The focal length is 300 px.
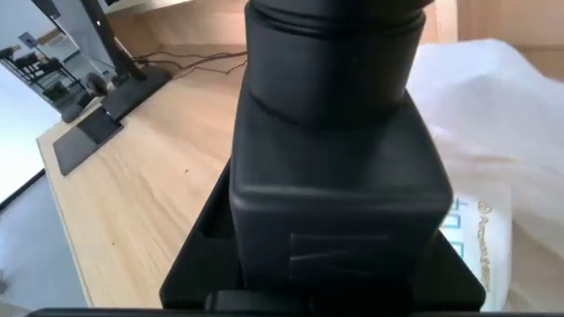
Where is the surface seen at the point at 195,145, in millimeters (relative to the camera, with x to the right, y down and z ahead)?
(-132, -20, 459)

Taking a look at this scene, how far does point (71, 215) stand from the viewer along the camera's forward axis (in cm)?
45.8

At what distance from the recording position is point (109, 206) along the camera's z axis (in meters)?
0.43

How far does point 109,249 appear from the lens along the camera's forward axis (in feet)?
1.20

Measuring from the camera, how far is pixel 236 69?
606 millimetres

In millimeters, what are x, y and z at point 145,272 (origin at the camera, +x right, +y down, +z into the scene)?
(-144, 121, 318)

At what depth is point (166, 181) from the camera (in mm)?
421

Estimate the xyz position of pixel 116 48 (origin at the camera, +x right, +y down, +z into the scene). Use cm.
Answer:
(-33.7, -22.5, 61.0)

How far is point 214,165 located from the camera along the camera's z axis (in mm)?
404

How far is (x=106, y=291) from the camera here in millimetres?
320

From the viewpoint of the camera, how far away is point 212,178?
386 millimetres

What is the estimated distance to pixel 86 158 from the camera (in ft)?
1.92
